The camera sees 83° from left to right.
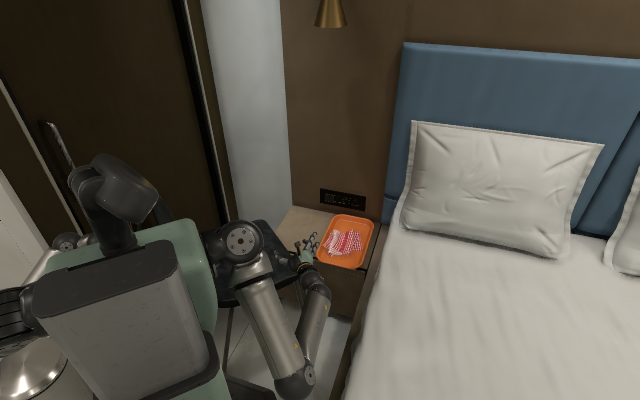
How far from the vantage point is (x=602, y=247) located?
1.48 metres

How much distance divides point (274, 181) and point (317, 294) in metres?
1.07

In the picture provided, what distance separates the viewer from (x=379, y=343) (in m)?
1.15

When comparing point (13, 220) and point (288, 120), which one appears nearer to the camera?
point (13, 220)

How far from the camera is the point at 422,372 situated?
1.07 meters

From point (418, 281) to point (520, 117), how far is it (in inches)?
28.39

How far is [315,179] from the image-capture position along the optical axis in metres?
1.89

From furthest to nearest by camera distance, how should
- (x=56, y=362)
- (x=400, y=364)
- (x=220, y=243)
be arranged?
(x=56, y=362), (x=400, y=364), (x=220, y=243)

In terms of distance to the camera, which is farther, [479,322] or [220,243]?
[479,322]

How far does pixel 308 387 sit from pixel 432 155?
3.277 feet

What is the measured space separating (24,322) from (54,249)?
14.13 inches

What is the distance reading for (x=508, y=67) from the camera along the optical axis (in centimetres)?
127.9

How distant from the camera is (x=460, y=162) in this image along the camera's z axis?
1.42m

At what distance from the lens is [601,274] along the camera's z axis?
4.496ft

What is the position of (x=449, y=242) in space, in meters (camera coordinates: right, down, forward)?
(0.537, 0.176, 1.510)

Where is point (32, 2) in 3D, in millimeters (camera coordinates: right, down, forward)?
(-794, -545, 1005)

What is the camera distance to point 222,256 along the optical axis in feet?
2.73

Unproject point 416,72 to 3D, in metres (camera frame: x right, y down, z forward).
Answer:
(0.368, -0.486, 1.388)

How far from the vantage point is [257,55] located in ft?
5.37

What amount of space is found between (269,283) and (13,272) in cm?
106.0

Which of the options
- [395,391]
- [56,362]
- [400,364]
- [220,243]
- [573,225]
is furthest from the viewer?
[573,225]

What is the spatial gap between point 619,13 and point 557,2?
0.601 feet

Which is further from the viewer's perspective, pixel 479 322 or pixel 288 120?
pixel 288 120
